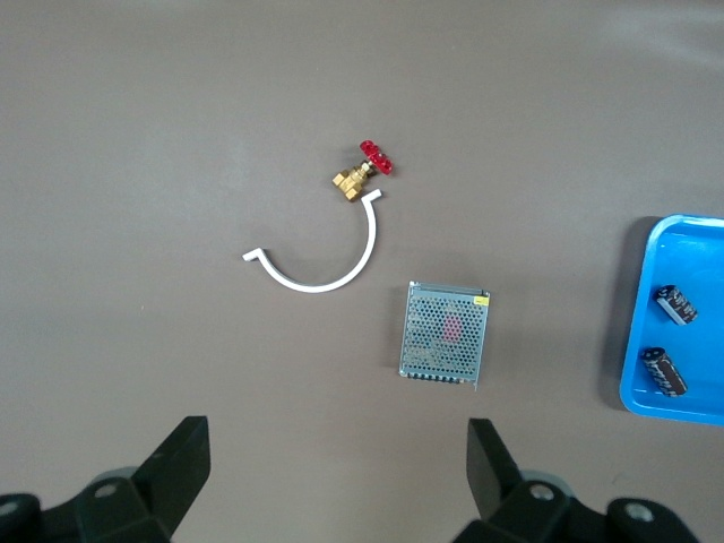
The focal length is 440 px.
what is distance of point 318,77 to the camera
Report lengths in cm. ~56.7 centimeters
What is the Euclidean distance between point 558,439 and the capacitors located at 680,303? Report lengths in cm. ~24.0 centimeters
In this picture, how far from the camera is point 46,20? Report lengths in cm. ~57.2 centimeters
